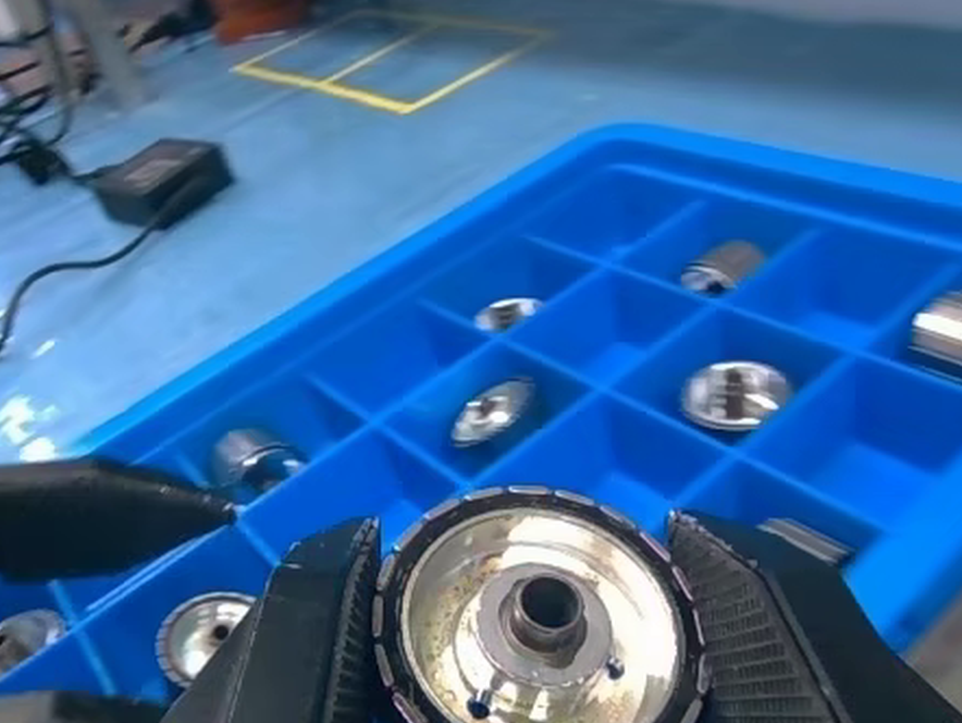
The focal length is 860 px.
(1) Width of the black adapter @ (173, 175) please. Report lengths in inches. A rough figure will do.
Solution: 3in
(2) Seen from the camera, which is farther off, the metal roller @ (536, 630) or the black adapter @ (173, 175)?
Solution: The black adapter
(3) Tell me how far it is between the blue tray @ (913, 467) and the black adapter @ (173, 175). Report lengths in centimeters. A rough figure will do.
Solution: 47cm
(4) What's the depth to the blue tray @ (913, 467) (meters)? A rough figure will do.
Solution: 0.25m
